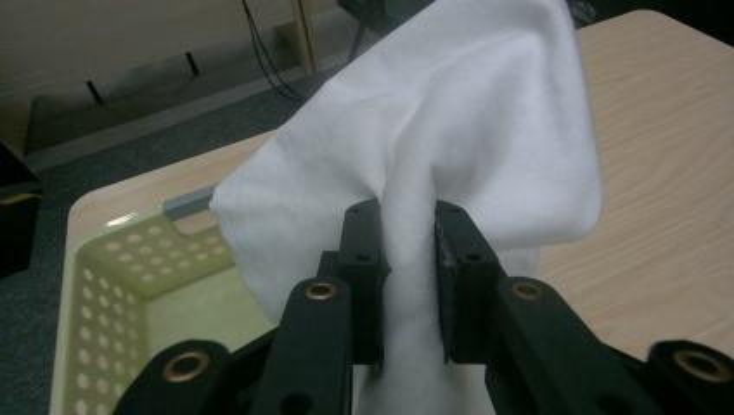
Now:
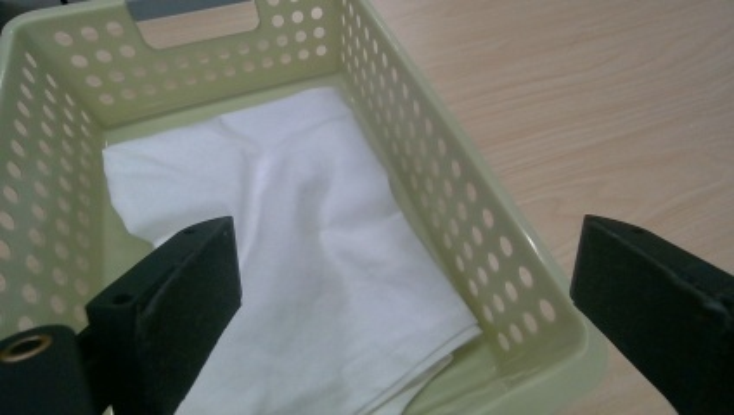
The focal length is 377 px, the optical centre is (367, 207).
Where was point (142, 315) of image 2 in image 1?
on the gripper
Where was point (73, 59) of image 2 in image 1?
[120, 258]
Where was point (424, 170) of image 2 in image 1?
hidden
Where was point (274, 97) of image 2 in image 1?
hidden
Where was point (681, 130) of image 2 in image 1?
[682, 259]
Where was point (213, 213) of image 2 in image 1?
hidden
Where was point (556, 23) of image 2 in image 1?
hidden
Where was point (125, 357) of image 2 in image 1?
on the gripper
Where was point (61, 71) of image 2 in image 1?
[110, 268]
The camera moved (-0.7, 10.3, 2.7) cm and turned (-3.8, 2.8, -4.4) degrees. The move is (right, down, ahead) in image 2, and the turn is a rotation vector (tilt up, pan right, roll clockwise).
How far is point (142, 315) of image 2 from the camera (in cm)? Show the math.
In image 1: it moves with the camera, so can't triangulate
Estimated depth ≈ 5.9 cm
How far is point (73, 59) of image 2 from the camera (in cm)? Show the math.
In image 1: (120, 258)
Lens distortion: small
With the camera's turn undone = (120, 258) rotated by (3.8, -2.8, 4.4) degrees = (92, 214)
Shift in y = 214 − 59 = 155 px
Pixels from centre = 214 − 207 = 7 px
Depth = (focal length × move down − pixels from centre × move ahead) / shift = (377 × 10.3 − 7 × 2.7) / 155 = (3883.1 − 18.9) / 155 = 3864.2 / 155 = 24.9 cm
